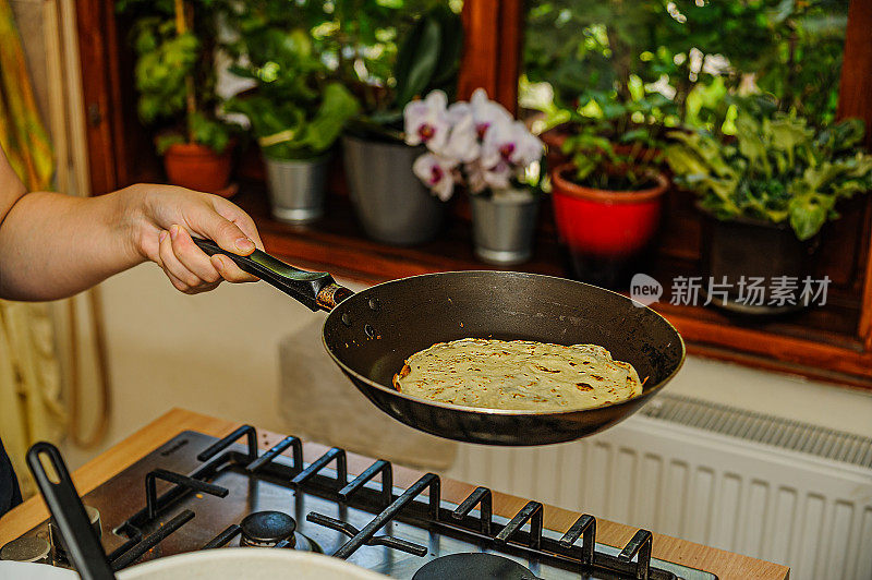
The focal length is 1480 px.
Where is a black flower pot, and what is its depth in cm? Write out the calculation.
Position in the image: (754, 264)
Edges: (702, 248), (816, 288)
Apparent size = sqrt((816 - 702)**2 + (288 - 248)**2) = 121 px
Actual size ~ 12.8 cm
Depth = focal length * actual size / apparent size = 1480 * 12.8 / 121 = 156.6 cm
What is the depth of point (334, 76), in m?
1.865
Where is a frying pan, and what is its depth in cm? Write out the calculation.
Position in the image: (476, 314)
Edges: (198, 245), (679, 366)
Apparent size = sqrt((679 - 198)**2 + (366 - 245)**2) = 496 px
Actual size ~ 41.3 cm
Depth = focal length * actual size / apparent size = 1480 * 41.3 / 496 = 123.2 cm
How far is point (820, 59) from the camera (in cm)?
159.5
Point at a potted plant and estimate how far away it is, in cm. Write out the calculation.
Position in the image: (384, 134)
Edges: (377, 239), (427, 12)
Apparent size = sqrt((427 - 377)**2 + (239 - 12)**2) = 232 px
Actual size ~ 27.2 cm
Depth = focal length * actual size / apparent size = 1480 * 27.2 / 232 = 173.5 cm
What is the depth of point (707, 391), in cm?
164.7
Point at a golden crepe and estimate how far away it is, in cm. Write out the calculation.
Position in the image: (518, 375)
Edges: (398, 373), (640, 382)
Apparent size = sqrt((640 - 398)**2 + (382 - 373)**2) = 242 px
Actual size ~ 19.7 cm
Depth = focal length * actual size / apparent size = 1480 * 19.7 / 242 = 120.5 cm
